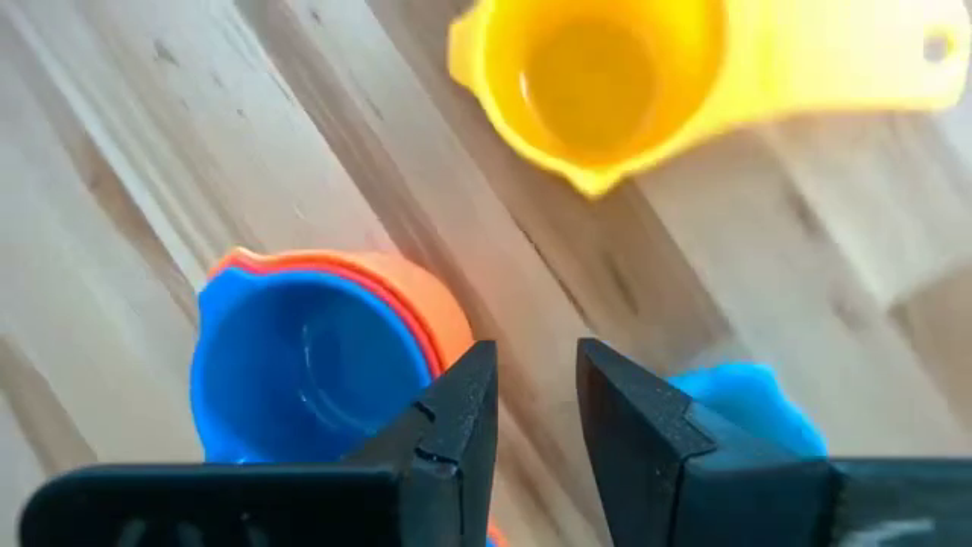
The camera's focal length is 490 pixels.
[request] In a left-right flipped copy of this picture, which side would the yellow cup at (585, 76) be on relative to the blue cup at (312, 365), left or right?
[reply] left
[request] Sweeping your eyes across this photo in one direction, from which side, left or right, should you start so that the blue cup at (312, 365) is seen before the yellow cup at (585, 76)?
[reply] left
